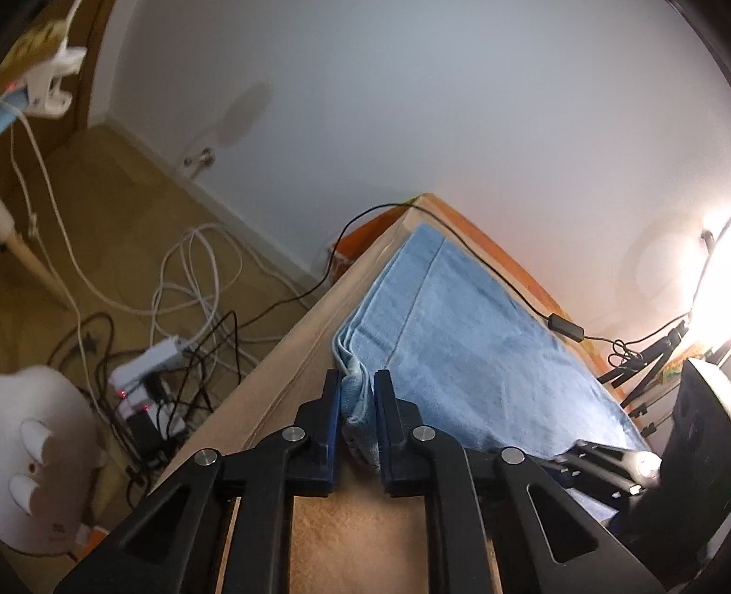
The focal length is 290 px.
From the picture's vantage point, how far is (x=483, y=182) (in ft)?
1.325

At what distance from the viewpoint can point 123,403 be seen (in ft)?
0.882

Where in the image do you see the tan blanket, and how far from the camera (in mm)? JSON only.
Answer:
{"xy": [345, 541], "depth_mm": 86}

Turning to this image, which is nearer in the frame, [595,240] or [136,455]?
[136,455]

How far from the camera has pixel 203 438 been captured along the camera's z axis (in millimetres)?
90

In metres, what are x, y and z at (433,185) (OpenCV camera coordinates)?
(0.112, -0.183, 0.437)

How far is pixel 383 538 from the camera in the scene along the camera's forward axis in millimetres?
93

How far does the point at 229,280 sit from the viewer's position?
21.61 inches

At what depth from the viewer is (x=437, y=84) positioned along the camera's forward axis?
34.3 centimetres

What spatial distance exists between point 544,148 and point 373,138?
10.99 inches

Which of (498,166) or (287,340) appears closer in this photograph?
(287,340)

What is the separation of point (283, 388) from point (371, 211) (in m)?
0.432

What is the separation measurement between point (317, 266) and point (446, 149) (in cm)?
35.3

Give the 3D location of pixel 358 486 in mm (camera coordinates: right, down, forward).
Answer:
(-3, 82, 105)

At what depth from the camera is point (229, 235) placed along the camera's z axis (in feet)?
2.030

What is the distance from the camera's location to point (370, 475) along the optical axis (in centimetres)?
11.1

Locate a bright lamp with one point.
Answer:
(720,274)

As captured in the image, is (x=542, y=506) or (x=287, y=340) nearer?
(x=542, y=506)

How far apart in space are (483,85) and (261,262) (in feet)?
1.870
